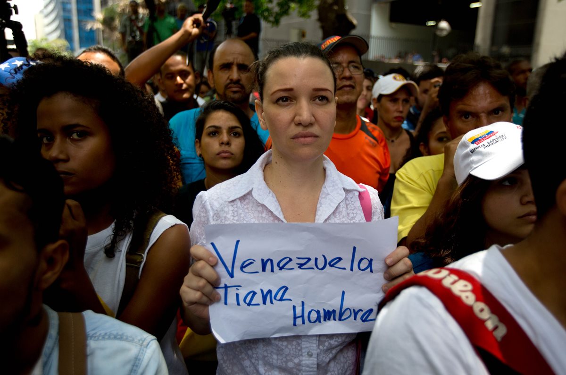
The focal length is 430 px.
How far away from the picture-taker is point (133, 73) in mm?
3301

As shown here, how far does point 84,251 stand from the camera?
4.64 ft

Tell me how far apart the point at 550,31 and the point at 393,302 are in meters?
17.7

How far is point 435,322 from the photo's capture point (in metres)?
0.86

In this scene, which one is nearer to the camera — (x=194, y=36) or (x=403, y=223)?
(x=403, y=223)

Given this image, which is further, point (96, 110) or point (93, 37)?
point (93, 37)

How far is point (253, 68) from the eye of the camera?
2.11m

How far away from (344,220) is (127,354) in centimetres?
88

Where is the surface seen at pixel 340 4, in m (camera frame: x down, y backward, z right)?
(-4.04, -9.50, 1.26)

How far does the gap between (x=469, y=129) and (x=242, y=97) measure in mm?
1851

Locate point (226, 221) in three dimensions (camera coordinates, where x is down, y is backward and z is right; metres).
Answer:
(0.13, -1.60, -0.21)

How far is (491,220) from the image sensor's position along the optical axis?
1.64 meters

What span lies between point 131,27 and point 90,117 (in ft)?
29.3

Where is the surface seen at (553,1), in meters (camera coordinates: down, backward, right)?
(-6.31, -14.66, 9.22)

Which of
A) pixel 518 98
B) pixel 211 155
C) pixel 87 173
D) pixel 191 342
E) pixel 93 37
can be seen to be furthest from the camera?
pixel 93 37

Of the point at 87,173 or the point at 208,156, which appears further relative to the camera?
the point at 208,156

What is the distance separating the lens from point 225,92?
367 cm

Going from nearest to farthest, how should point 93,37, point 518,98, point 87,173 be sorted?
point 87,173 < point 518,98 < point 93,37

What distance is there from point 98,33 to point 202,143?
4430cm

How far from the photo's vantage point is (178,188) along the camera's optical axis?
8.13ft

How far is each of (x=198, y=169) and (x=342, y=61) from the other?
4.43 feet

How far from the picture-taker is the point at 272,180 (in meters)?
1.71

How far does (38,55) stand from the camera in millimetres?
2252
